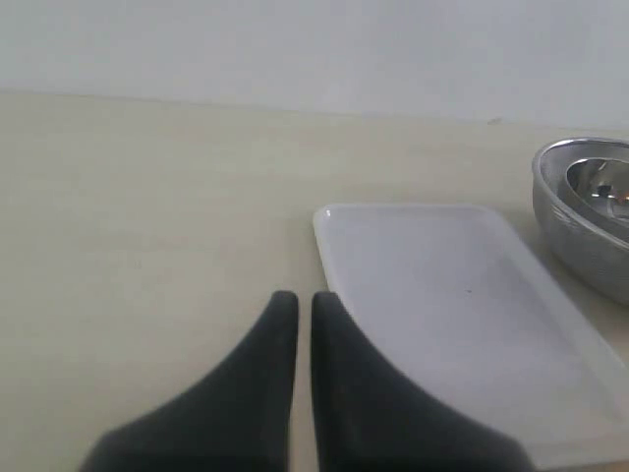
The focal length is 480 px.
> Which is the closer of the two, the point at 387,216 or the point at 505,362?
point at 505,362
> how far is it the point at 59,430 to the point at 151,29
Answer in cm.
46.5
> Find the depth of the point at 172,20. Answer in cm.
57.1
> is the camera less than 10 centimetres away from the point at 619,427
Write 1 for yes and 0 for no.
0
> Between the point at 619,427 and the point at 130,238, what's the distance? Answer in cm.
35.7
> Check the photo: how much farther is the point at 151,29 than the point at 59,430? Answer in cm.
32.4
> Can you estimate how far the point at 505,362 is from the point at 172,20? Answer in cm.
50.3
